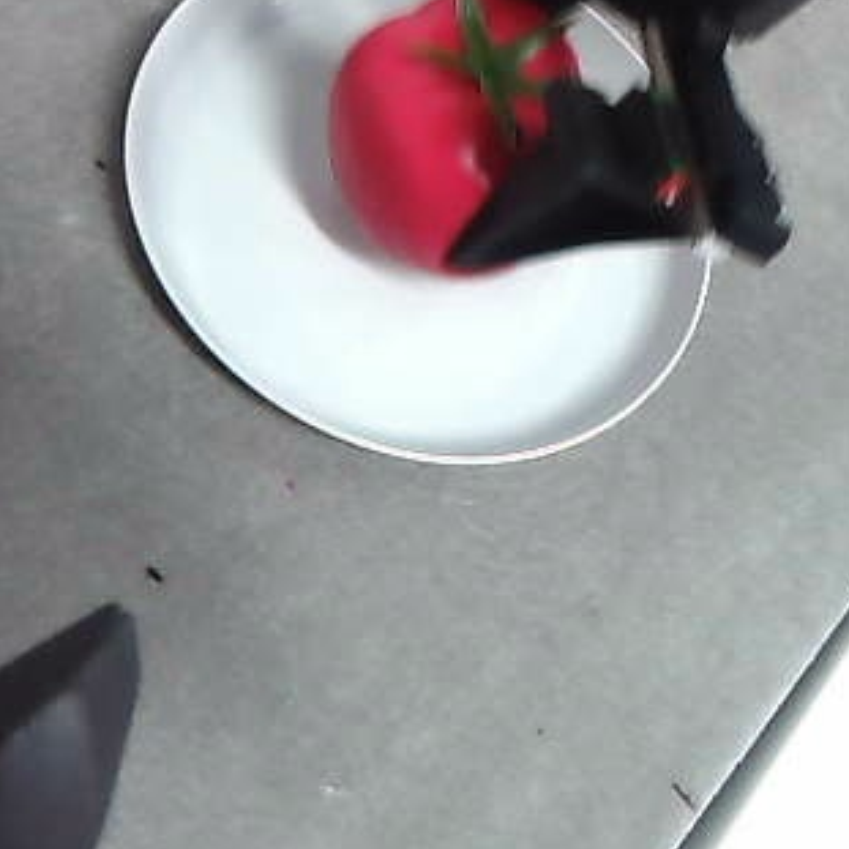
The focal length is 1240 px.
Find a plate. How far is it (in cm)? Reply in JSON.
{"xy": [520, 361], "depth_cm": 38.4}
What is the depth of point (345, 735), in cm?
32.7
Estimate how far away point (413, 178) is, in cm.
33.6
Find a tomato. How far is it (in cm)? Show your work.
Position in the image: (435, 113)
Endpoints: (347, 55), (515, 163)
Apparent span = sqrt((515 - 347)^2 + (163 - 55)^2) = 200 px
True span ≈ 5.7 cm
Distance = focal length * true span / apparent span = 1240 * 5.7 / 200 = 35.3 cm
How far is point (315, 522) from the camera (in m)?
0.35
